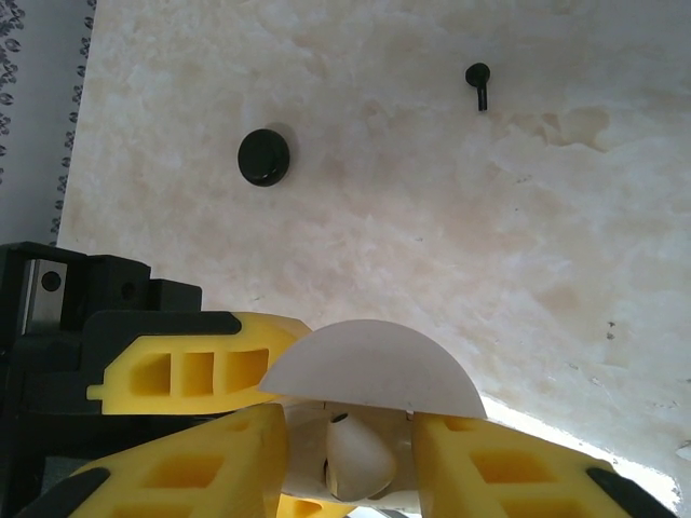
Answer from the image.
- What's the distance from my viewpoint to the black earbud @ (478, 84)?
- 11.6 inches
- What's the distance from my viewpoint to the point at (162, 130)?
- 17.3 inches
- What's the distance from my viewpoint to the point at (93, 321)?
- 4.3 inches
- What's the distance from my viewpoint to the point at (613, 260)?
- 10.7 inches
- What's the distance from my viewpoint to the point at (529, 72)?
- 11.3 inches
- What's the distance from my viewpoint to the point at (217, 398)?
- 4.2 inches
